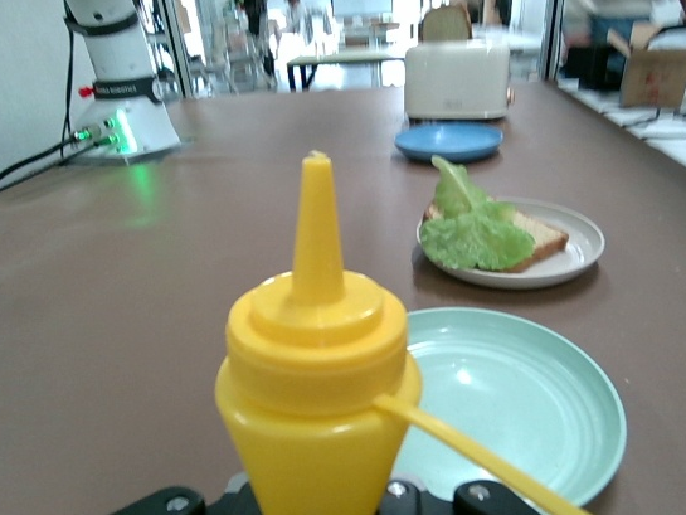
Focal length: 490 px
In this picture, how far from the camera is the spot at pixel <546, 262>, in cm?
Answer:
50.2 centimetres
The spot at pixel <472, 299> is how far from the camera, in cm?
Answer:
46.5 centimetres
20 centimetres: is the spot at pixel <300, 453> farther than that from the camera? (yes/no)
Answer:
No
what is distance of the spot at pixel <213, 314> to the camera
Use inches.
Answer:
18.8 inches
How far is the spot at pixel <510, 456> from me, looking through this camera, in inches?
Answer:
11.5 inches
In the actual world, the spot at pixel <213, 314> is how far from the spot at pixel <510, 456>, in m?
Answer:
0.302 metres
